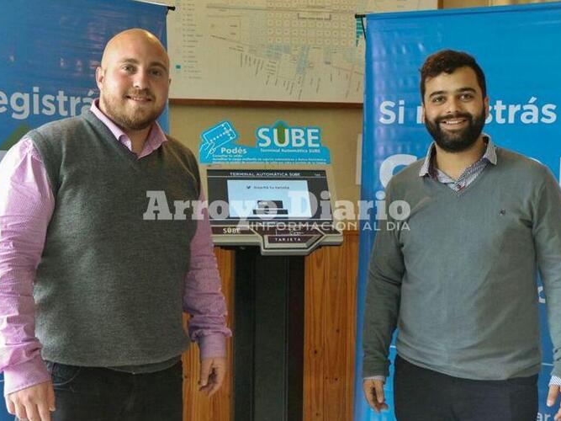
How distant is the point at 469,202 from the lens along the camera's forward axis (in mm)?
1717

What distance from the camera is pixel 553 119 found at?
237cm

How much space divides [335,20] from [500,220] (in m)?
1.84

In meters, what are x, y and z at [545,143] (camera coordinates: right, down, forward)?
(0.97, -0.25, 2.39)

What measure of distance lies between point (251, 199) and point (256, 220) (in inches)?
3.8

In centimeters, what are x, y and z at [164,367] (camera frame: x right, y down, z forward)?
(-29, 40, 163)

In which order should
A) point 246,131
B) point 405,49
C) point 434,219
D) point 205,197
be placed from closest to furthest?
point 434,219, point 205,197, point 405,49, point 246,131

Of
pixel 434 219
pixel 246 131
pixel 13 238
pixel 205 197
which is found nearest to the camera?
pixel 13 238

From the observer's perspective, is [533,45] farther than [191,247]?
Yes

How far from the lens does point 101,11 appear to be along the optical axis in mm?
2307

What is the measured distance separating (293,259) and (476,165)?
75cm

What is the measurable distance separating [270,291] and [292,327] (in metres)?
0.15

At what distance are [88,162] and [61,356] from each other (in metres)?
0.45

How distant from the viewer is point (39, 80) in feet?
7.13

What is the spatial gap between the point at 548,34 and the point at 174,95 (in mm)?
1672

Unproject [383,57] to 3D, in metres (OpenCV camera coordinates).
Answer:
(0.41, -0.60, 2.55)

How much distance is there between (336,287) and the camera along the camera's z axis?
326 centimetres

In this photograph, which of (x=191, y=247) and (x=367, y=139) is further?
(x=367, y=139)

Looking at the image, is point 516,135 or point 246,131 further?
point 246,131

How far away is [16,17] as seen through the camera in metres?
2.12

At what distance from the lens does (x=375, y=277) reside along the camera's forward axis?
194 cm

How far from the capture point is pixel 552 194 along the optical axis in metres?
1.68

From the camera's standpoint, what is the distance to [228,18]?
3.14 m
